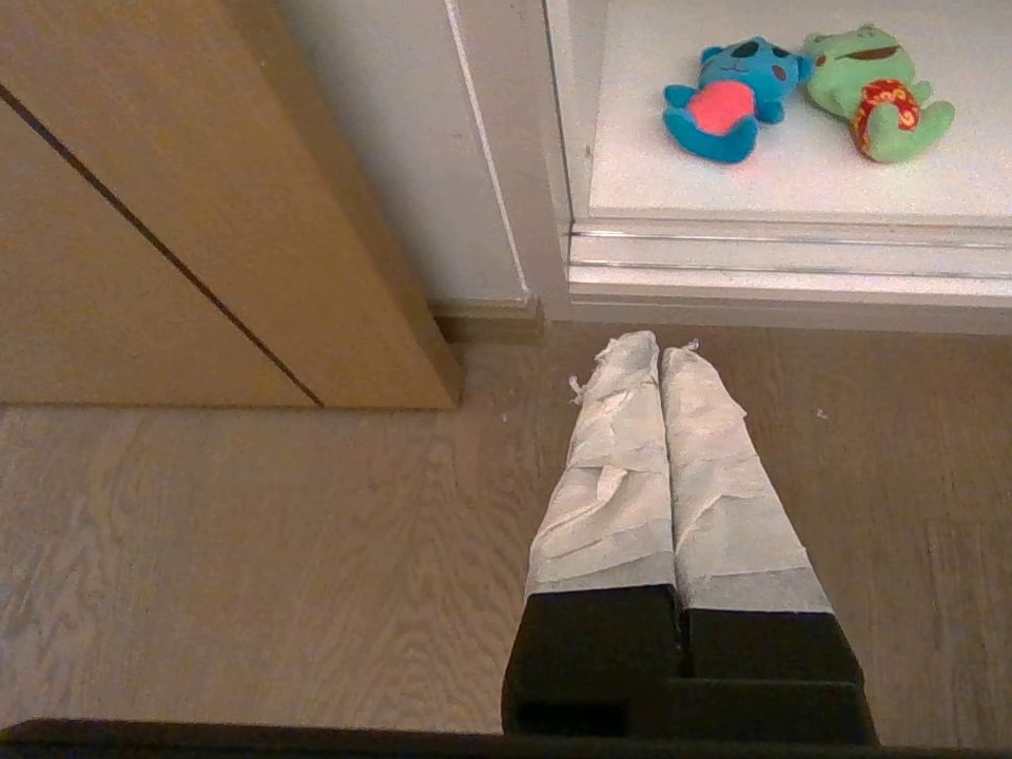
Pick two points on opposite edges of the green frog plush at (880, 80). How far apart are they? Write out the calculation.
Real span ≈ 10.5 cm
Opposite edges: (841, 117), (908, 55)
Span in pixels = √((908 − 841)² + (117 − 55)²) = 91 px
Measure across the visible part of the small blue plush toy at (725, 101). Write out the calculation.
Real span ≈ 16.1 cm
Opposite edges: (683, 146), (777, 47)
Span in pixels = √((777 − 683)² + (146 − 47)²) = 137 px
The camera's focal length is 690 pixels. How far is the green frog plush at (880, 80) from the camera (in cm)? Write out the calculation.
Distance from the camera = focal length × real span ÷ span in pixels = 690 × 10.5 ÷ 91 = 79.6 cm
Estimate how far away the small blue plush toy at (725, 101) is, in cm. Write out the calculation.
Distance from the camera = focal length × real span ÷ span in pixels = 690 × 16.1 ÷ 137 = 81.1 cm
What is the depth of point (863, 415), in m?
0.79
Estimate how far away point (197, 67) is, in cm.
36.5
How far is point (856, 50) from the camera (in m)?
0.80
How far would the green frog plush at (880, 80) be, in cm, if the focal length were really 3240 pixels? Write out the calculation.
Distance from the camera = focal length × real span ÷ span in pixels = 3240 × 10.5 ÷ 91 = 373.8 cm
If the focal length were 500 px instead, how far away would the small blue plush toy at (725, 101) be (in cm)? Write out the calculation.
Distance from the camera = focal length × real span ÷ span in pixels = 500 × 16.1 ÷ 137 = 58.8 cm
